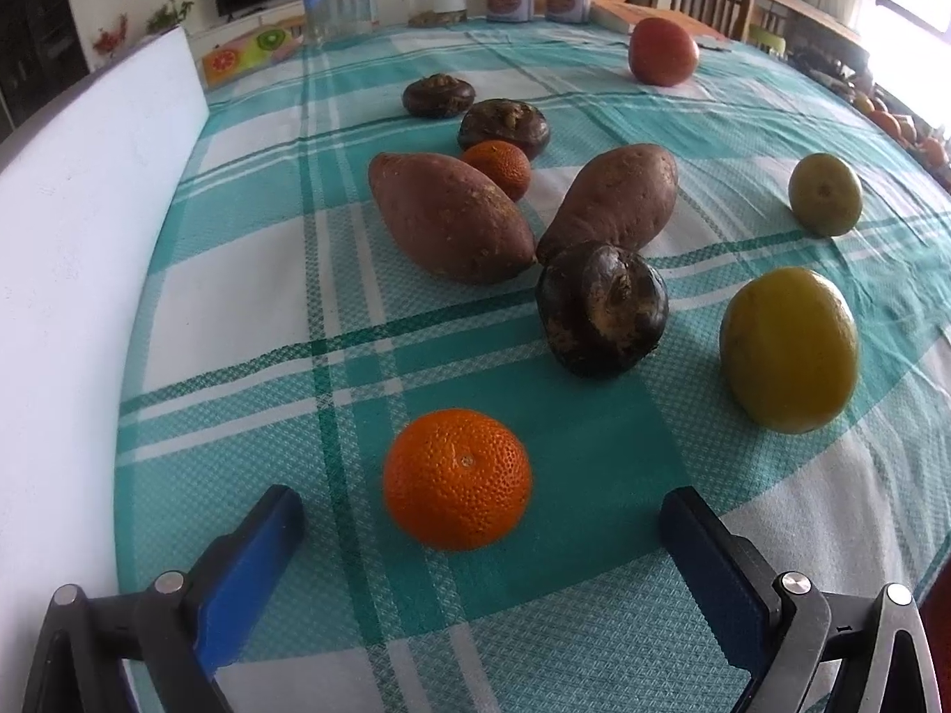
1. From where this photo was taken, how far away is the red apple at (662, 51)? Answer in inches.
10.1 in
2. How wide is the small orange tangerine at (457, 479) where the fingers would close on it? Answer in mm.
35 mm
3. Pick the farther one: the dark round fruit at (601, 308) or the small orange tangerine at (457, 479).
the dark round fruit
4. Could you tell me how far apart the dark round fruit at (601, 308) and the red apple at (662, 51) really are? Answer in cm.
29.9 cm
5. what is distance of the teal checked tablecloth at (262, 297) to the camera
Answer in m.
0.153 m
